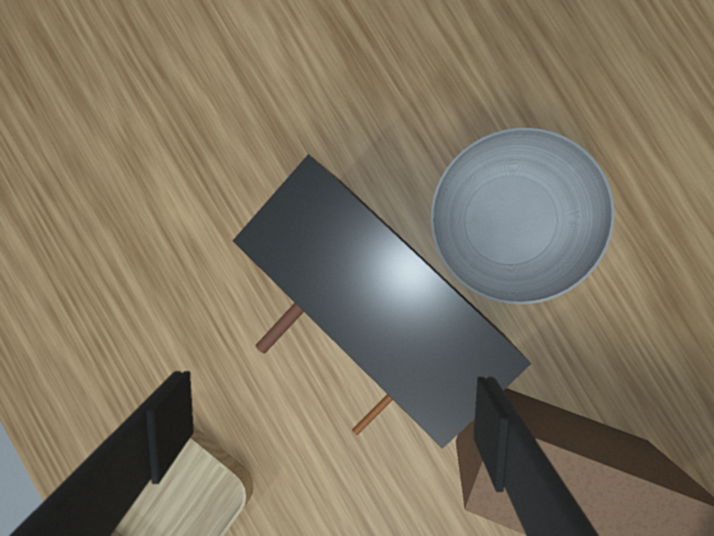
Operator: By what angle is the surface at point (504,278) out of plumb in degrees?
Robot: 47
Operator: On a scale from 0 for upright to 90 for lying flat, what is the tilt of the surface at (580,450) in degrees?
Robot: 0
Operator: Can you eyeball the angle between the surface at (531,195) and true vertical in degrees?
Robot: 90
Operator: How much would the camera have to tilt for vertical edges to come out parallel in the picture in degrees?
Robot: 81
